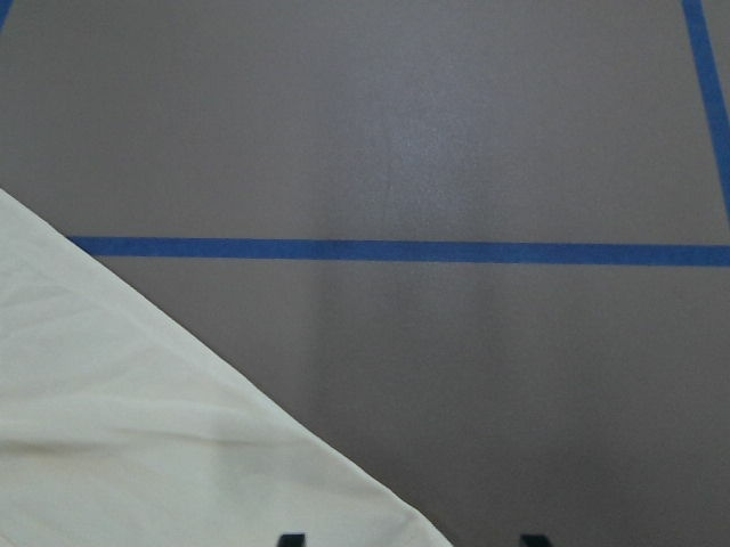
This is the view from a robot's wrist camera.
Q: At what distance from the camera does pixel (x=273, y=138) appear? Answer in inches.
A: 10.6
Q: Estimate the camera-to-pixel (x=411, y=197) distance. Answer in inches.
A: 9.9
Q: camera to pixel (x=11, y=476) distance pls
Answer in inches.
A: 8.5
